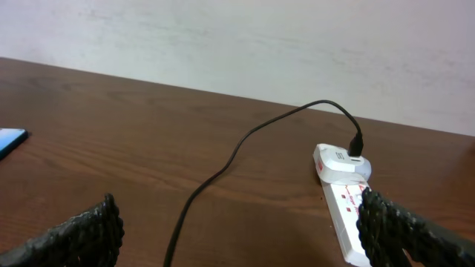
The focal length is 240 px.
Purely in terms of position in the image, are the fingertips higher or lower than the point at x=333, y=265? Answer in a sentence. In the image, the fingertips appear higher than the point at x=333, y=265.
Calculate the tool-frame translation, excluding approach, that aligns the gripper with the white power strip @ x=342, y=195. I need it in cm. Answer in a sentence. Aligning the claw with the white power strip @ x=342, y=195 in gripper coordinates takes 14.0 cm to the right and 13.6 cm down.
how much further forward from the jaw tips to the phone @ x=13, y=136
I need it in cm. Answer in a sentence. The approach depth from the fingertips to the phone @ x=13, y=136 is about 25.0 cm.
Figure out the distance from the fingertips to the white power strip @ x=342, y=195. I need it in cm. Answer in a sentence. From the fingertips, the distance to the white power strip @ x=342, y=195 comes to 26.7 cm.
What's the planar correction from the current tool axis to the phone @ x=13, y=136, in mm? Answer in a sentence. To center the phone @ x=13, y=136 on the tool axis, the gripper moves 335 mm to the left and 84 mm down.
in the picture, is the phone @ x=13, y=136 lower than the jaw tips No.
